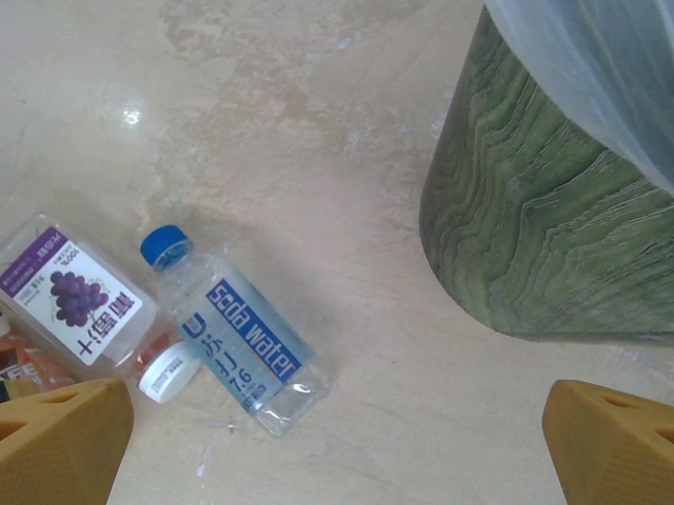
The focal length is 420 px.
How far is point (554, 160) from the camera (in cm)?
12.3
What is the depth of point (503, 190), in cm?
16.0
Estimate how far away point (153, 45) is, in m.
0.378
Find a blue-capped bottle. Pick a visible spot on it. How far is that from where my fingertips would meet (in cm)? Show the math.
Where the fingertips would meet: pixel (337, 399), depth: about 9.4 cm
Blue-capped bottle: pixel (258, 357), depth: about 25.2 cm
Forward = object depth - fingertip depth = 25.2 - 9.4 = 15.8 cm
Right of the fingertips: about -4.7 cm
Down from the fingertips: about 3.1 cm
Distance = sqrt(forward^2 + right^2 + down^2) = sqrt(15.8^2 + (-4.7)^2 + 3.1^2) = 16.8 cm
